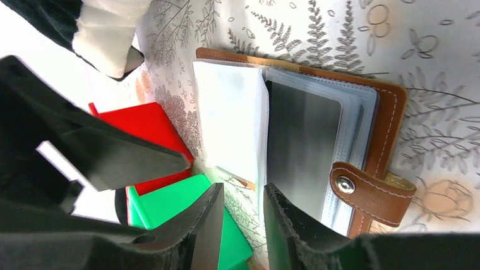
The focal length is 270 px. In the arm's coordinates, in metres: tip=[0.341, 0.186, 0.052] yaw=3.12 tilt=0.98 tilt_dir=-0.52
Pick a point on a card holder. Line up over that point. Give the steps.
Card holder: at (369, 188)
Spot straight below the gripper: (300, 163)
Error right in the image ≈ 0.051 m
Error up in the image ≈ 0.011 m, after correcting for the viewing angle (in raw pixels, the point is below the landing spot)
Image right, in the arm's axes = (cos(yaw), sin(yaw)) = (cos(3.12), sin(3.12)) = (-1.000, 0.022)
Image up, in the arm's axes = (-sin(yaw), cos(yaw)) = (-0.022, -1.000)
Move = error right × image right + error up × image up = 0.051 × (-1.000, 0.022) + 0.011 × (-0.022, -1.000) = (-0.051, -0.010) m
New position = tip + move = (0.341, 0.186) + (-0.051, -0.010) = (0.290, 0.176) m
Distance to move = √((-0.051)² + (-0.010)²) = 0.052 m
Lined up already (within 0.02 m)? 0.052 ≥ 0.02, so no
